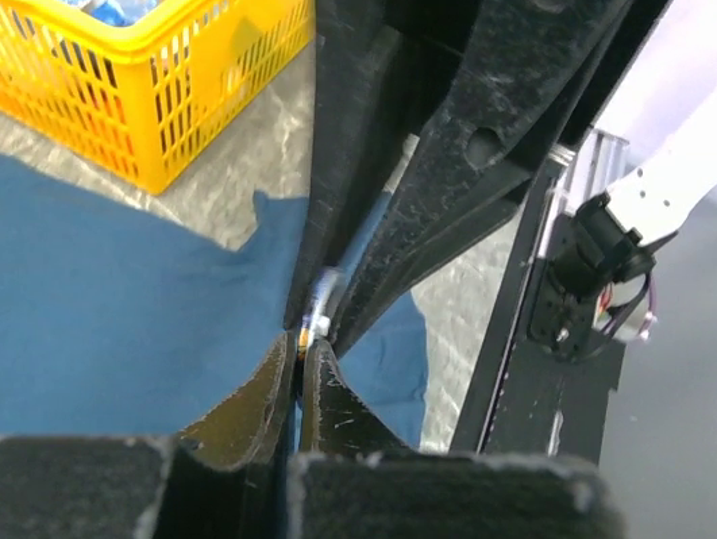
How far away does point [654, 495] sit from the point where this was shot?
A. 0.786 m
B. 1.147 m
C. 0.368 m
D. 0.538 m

D. 0.538 m

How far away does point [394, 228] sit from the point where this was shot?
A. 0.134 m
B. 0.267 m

A. 0.134 m

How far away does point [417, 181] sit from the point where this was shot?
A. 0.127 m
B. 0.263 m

A. 0.127 m

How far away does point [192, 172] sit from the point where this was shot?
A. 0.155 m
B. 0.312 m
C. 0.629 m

C. 0.629 m

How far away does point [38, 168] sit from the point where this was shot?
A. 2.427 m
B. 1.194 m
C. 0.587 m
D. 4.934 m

C. 0.587 m

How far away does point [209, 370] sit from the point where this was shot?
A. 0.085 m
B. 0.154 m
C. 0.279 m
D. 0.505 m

D. 0.505 m

